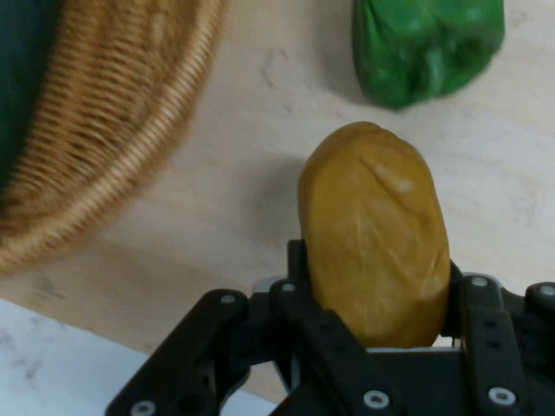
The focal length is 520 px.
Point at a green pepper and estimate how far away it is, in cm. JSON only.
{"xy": [428, 43], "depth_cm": 23.3}
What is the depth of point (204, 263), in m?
0.250
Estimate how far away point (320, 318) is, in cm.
12.1
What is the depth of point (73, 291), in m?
0.249
